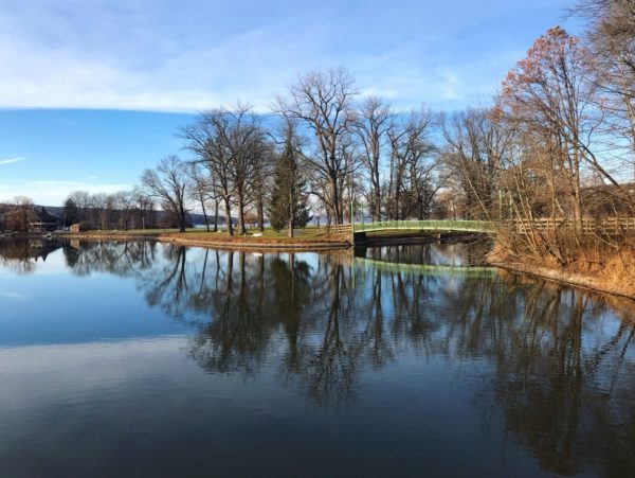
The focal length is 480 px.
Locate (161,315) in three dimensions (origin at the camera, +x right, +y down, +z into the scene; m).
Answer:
(-5.03, 2.45, 15.51)

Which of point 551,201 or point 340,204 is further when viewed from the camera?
point 340,204

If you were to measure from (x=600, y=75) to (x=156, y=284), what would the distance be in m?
20.0

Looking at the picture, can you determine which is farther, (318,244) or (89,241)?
(89,241)

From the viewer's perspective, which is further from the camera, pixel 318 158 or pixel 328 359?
pixel 318 158

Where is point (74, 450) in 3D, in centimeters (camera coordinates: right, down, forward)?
(-328, 286, 651)

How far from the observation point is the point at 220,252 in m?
43.2

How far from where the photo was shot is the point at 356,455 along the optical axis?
6332 mm

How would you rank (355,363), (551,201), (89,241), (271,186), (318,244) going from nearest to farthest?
1. (355,363)
2. (551,201)
3. (318,244)
4. (271,186)
5. (89,241)

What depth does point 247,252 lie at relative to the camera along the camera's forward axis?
42281 millimetres

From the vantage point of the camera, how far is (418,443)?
21.9 ft

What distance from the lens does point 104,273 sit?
2756 cm

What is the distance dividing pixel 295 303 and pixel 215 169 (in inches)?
1387

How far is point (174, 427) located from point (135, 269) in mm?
24774

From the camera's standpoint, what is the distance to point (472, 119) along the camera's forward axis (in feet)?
163

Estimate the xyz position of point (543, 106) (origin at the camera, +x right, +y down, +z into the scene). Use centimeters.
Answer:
(933, -546, 1988)

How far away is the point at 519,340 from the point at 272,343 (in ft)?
20.6

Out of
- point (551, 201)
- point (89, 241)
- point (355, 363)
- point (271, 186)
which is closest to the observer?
point (355, 363)

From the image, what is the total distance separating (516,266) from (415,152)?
33665 mm

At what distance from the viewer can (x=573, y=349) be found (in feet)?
37.6

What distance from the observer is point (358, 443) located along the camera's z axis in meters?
6.66

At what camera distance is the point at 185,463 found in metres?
6.14

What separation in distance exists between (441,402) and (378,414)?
1.26 metres
